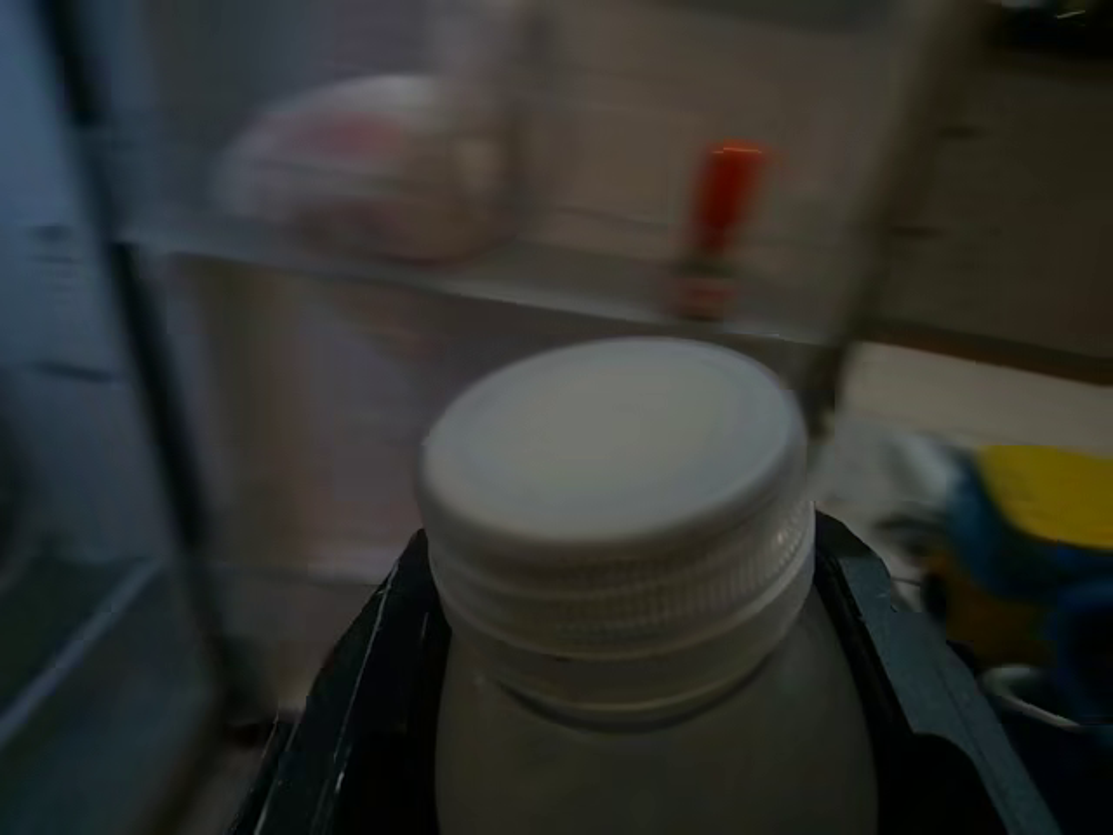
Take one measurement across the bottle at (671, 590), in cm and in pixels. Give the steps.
Physical size ≈ 3.6 cm
Opposite edges: (444, 604), (809, 583)
Apparent size = √((809 − 444)² + (604 − 583)²) = 366 px
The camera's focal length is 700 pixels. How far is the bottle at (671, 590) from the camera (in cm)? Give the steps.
Depth = focal length × physical size ÷ apparent size = 700 × 3.6 ÷ 366 = 6.9 cm
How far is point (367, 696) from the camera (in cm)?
6.7
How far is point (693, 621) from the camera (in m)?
0.06
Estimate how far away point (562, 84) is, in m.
0.32
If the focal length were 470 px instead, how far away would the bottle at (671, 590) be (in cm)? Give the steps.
Depth = focal length × physical size ÷ apparent size = 470 × 3.6 ÷ 366 = 4.6 cm
